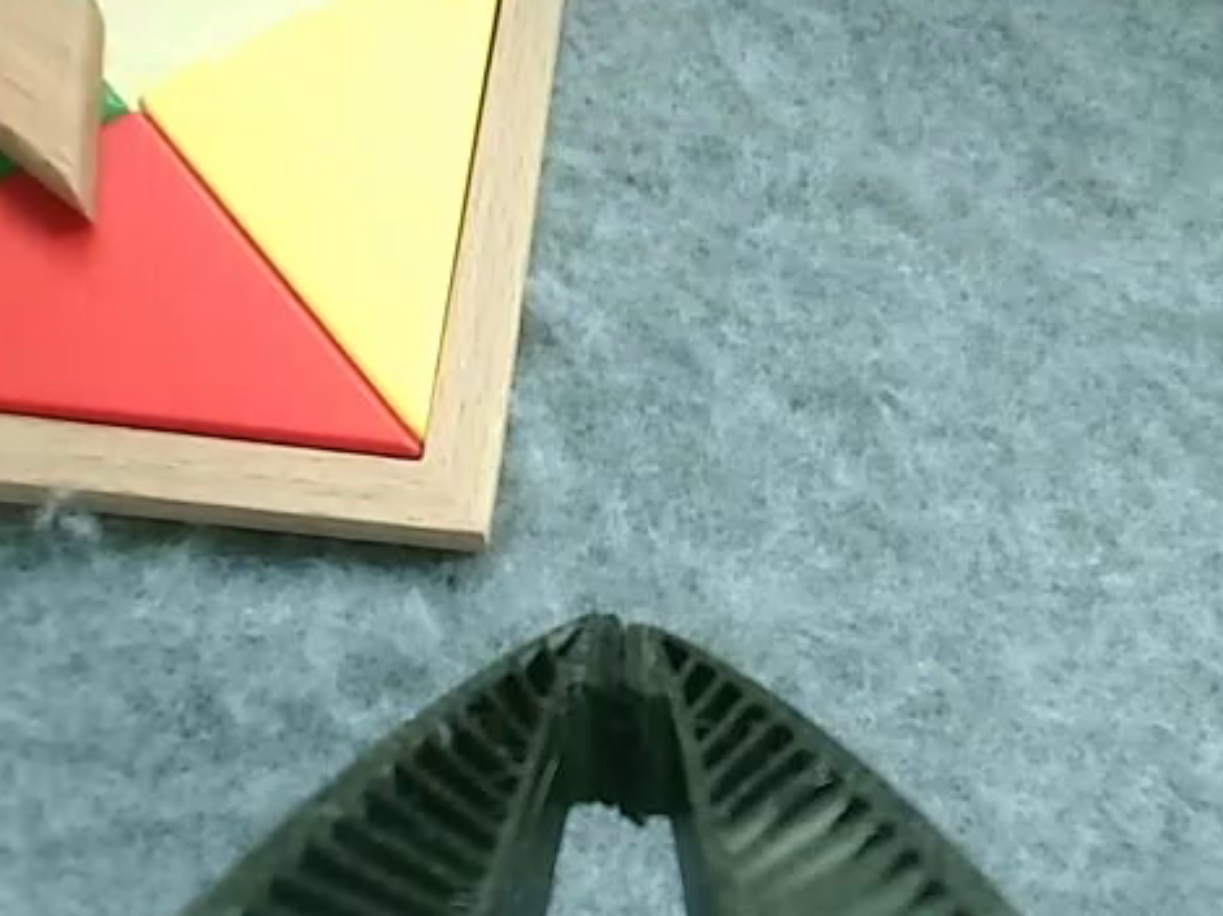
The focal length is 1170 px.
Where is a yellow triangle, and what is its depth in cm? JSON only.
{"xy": [331, 134], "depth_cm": 17.6}
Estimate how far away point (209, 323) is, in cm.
16.1
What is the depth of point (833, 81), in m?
0.21
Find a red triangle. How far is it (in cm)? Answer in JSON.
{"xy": [134, 321], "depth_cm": 16.0}
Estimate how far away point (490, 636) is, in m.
0.16
